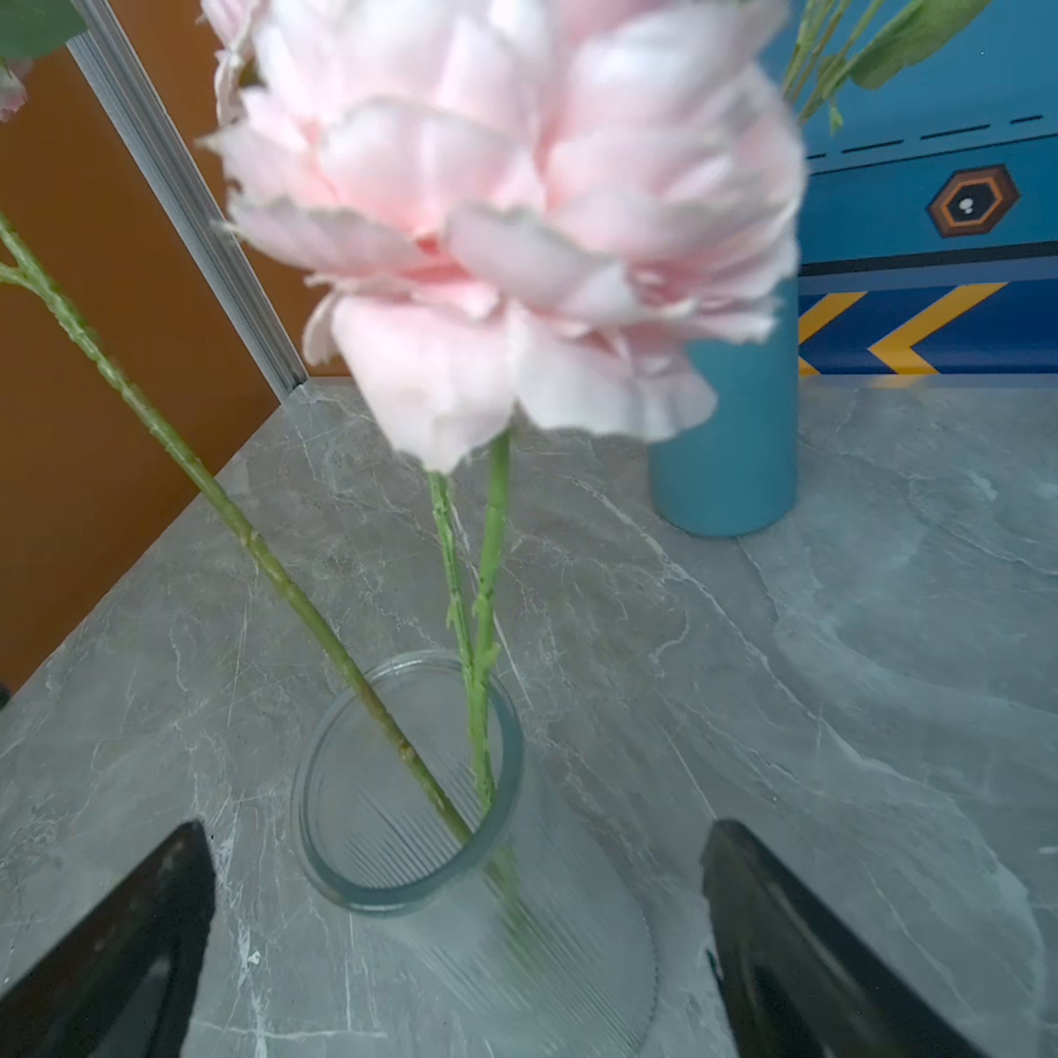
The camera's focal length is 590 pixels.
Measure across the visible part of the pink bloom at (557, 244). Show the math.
Physical size ≈ 6.6 cm
Edges: (250, 244), (796, 244)
Size in pixels = 796 - 250 = 546 px
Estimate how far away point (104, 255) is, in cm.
66.6
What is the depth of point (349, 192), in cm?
6.4
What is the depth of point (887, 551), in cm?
37.3
